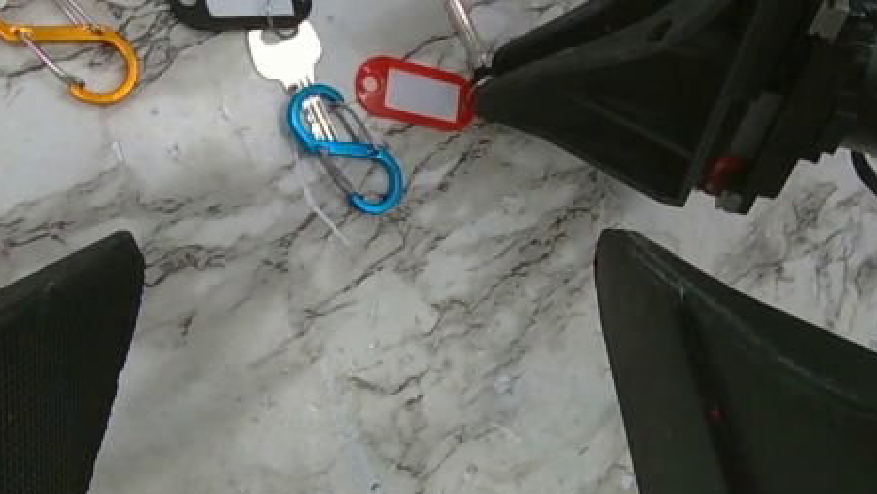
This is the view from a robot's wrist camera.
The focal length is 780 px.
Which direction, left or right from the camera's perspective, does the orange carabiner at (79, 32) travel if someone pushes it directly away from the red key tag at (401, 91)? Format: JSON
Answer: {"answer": "left"}
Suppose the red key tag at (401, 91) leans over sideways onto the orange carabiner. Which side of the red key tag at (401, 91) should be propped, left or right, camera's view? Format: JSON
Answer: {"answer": "left"}
